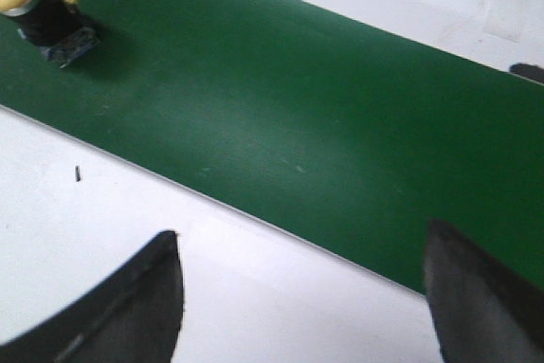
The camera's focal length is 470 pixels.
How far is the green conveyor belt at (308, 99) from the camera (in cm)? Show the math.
Actual size ≈ 14.3 cm
Endpoints: (266, 219), (338, 16)
Size in pixels = sqrt((338 - 266)^2 + (219 - 16)^2) = 215 px
Distance from the camera = focal length * actual size / size in pixels = 470 * 14.3 / 215 = 31.3 cm
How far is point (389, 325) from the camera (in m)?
0.332
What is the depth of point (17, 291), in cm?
35.3
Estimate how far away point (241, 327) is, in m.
0.337
